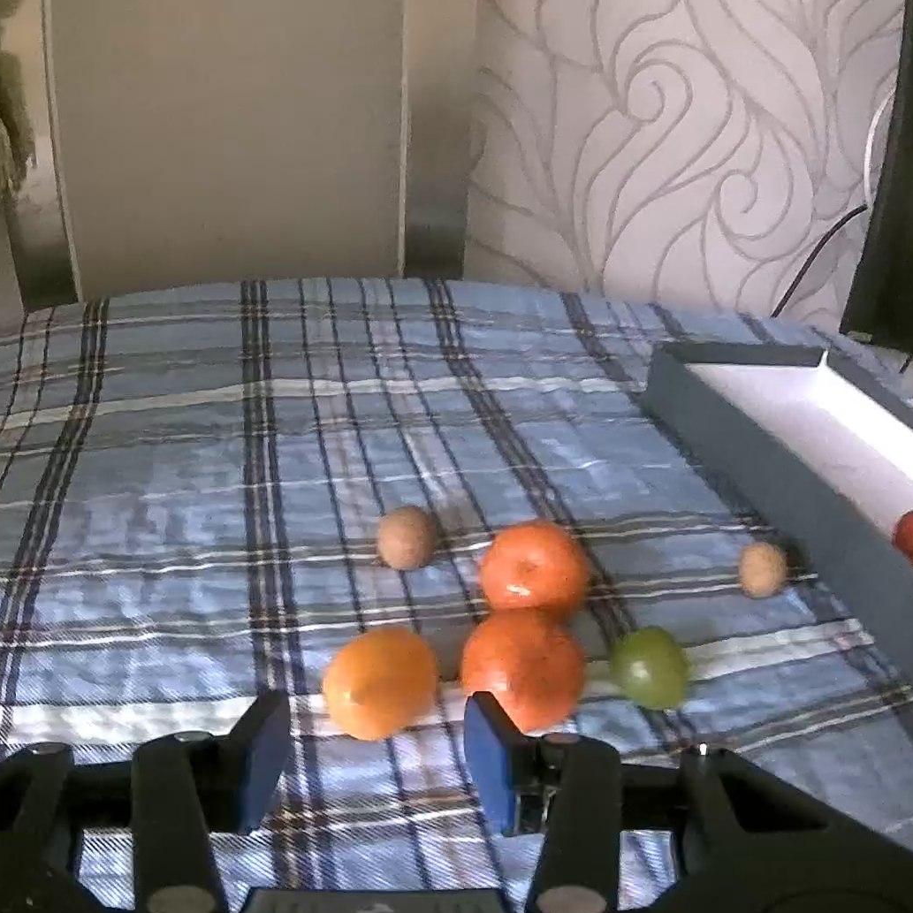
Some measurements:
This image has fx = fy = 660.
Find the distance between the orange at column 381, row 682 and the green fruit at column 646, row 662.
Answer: 8.8 cm.
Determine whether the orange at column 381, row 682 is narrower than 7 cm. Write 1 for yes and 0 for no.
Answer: 1
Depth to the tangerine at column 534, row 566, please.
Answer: 22.3 cm.
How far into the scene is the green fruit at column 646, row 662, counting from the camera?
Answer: 20.3 cm.
